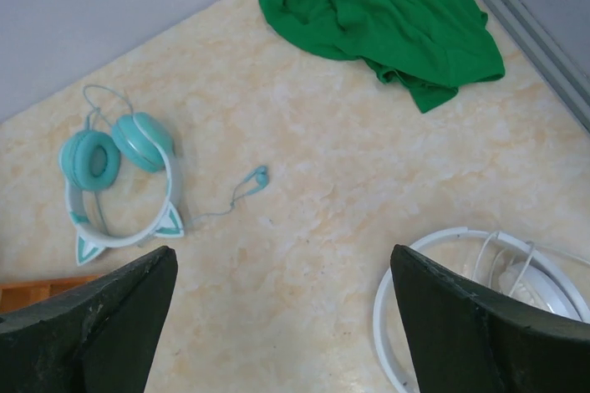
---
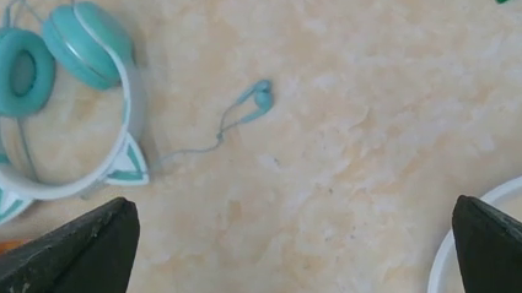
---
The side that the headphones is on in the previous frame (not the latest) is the left.
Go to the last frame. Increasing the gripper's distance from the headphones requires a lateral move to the right.
